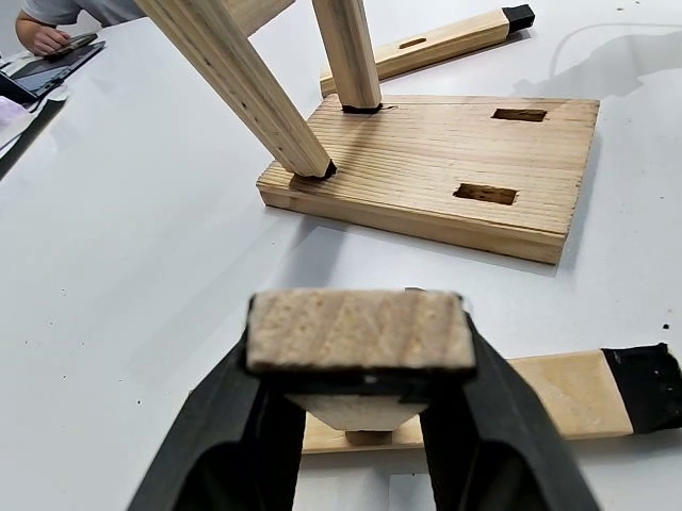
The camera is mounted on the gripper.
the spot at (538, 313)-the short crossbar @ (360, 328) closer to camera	The short crossbar @ (360, 328)
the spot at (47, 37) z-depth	0.837 m
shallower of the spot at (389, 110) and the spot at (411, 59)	The spot at (389, 110)
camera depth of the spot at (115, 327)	0.255 m
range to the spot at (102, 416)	0.213 m
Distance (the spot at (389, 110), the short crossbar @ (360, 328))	0.286 m
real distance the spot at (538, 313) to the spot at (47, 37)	1.304 m
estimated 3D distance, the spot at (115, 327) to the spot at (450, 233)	0.264 m
